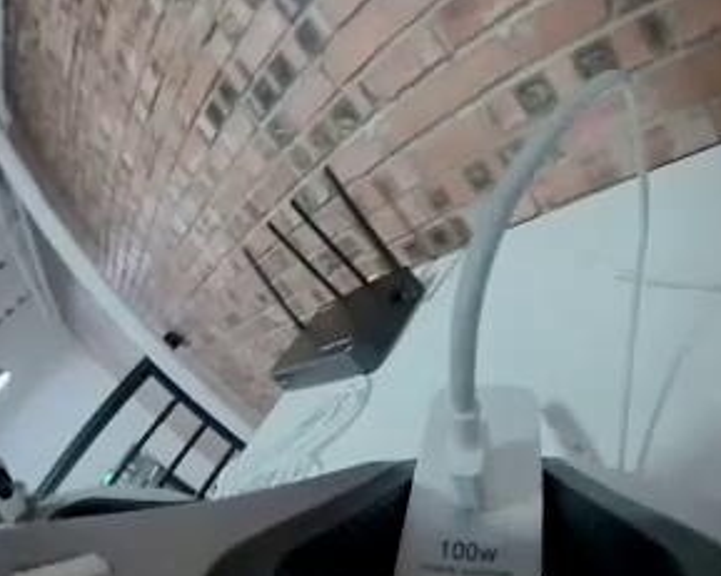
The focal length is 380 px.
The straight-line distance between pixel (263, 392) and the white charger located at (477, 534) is 1.637 meters.
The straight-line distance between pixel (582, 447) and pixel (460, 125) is 0.408 meters.
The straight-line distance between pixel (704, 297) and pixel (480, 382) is 0.188 meters.
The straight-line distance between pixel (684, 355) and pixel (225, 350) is 1.535 meters.
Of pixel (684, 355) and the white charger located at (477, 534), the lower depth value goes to the white charger located at (477, 534).
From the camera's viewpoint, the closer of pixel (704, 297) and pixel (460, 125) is pixel (704, 297).
